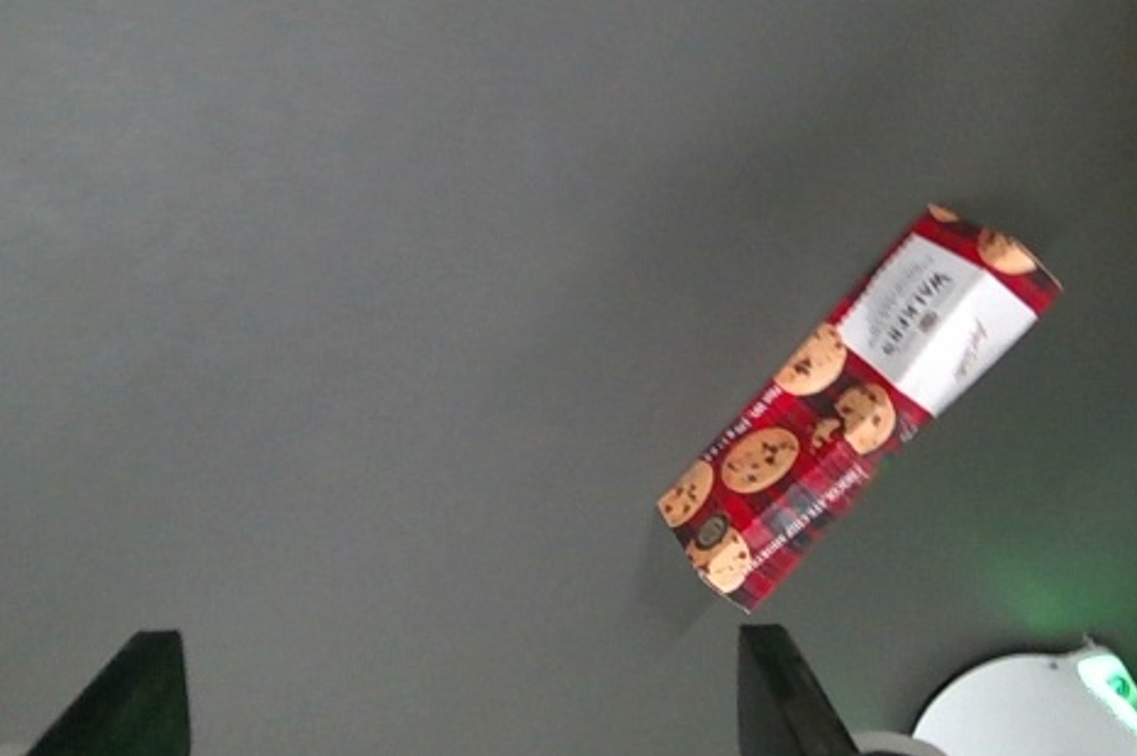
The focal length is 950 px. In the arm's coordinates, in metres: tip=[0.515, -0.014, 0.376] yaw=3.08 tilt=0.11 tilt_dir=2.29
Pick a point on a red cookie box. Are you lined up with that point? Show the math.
Red cookie box: at (960, 288)
Where the gripper would land: (445, 260)
Gap right in the picture ≈ 0.258 m
Gap up in the picture ≈ -0.009 m
Picture right, in the arm's axes = (cos(yaw), sin(yaw)) = (cos(3.08), sin(3.08)) = (-0.998, 0.062)
Picture up, in the arm's axes = (-sin(yaw), cos(yaw)) = (-0.062, -0.998)
Move = gap right × picture right + gap up × picture up = 0.258 × (-0.998, 0.062) + (-0.009) × (-0.062, -0.998) = (-0.257, 0.025) m
Goal = tip + move = (0.515, -0.014) + (-0.257, 0.025) = (0.258, 0.011) m
Distance to move = √((-0.257)² + 0.025²) = 0.258 m
Lined up (within 0.02 m)? 0.258 ≥ 0.02, so no
